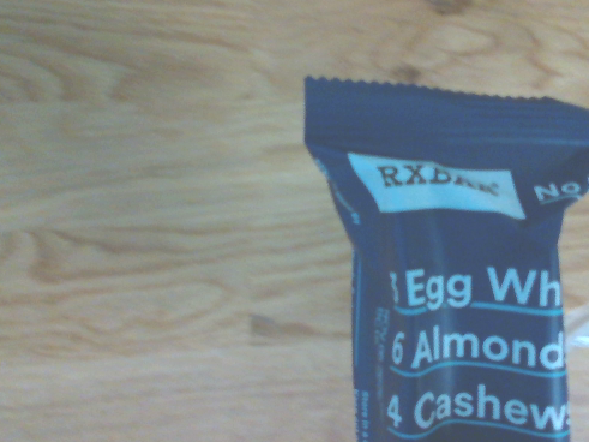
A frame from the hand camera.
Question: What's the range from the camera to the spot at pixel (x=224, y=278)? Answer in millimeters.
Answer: 280 mm.

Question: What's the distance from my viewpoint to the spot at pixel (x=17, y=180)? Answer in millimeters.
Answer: 276 mm.

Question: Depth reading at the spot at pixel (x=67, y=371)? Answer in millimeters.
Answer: 271 mm.

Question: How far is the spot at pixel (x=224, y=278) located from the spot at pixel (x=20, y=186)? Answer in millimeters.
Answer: 84 mm.

